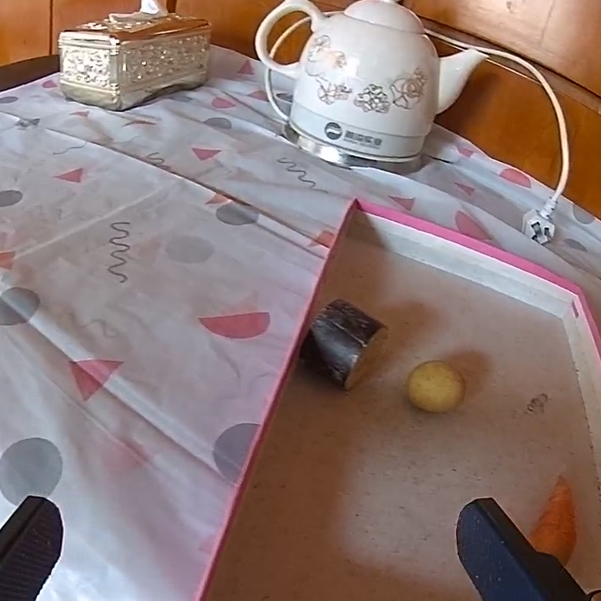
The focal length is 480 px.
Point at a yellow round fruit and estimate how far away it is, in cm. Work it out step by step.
Location: (436, 386)
Edge pixels: (432, 412), (438, 360)
Size in the image = √((438 − 432)² + (412 − 360)²) = 52 px
Physical size ≈ 2.5 cm
Distance = focal length × physical size ÷ size in the image = 480 × 2.5 ÷ 52 = 23.1 cm
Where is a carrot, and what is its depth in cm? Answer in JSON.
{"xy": [555, 521], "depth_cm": 16.9}
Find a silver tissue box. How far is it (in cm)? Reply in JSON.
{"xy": [131, 59], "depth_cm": 44.6}
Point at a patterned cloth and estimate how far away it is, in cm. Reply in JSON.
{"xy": [31, 286], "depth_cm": 25.0}
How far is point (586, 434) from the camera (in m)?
0.23
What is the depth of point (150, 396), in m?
0.21
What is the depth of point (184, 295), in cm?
26.5
